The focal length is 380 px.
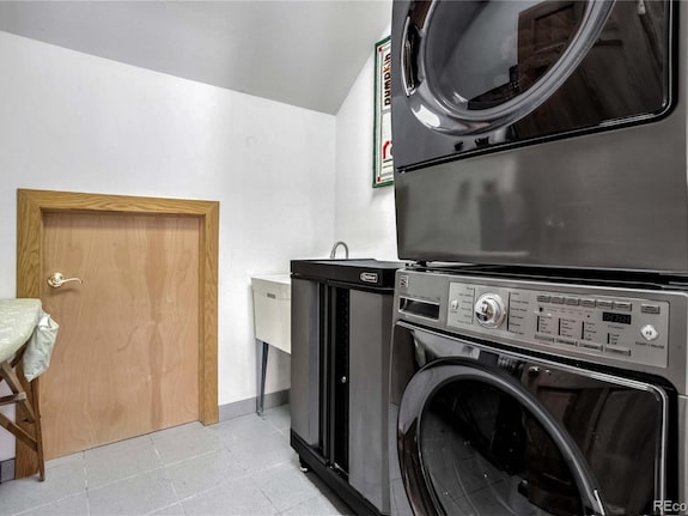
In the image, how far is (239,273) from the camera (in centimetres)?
257

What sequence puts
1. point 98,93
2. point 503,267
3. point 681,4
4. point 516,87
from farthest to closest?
1. point 98,93
2. point 503,267
3. point 516,87
4. point 681,4

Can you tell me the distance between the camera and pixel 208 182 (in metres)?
2.42

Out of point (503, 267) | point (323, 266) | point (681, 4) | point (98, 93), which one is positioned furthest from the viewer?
point (98, 93)

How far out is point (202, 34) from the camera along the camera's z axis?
7.02 ft

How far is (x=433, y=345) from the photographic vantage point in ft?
3.17

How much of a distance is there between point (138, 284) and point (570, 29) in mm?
2362

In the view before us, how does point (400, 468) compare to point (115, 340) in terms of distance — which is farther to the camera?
point (115, 340)

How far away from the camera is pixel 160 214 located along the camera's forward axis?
2.34 meters

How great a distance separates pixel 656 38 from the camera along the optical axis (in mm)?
623

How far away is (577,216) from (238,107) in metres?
2.30

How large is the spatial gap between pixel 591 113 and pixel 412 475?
0.98 metres

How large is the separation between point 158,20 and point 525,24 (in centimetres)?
196

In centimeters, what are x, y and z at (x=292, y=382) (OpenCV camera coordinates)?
(-26, 64, 198)

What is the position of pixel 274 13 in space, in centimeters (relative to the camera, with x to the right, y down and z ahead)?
(-39, -137, 216)

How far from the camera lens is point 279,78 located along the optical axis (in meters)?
2.52

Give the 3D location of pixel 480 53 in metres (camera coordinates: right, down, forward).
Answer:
(0.33, -0.49, 0.92)

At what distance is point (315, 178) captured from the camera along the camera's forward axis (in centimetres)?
286

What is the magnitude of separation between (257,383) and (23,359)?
132 cm

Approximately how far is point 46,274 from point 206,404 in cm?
117

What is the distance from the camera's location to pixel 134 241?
2282mm

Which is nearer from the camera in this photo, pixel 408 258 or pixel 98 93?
pixel 408 258

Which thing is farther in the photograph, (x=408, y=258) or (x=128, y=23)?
(x=128, y=23)
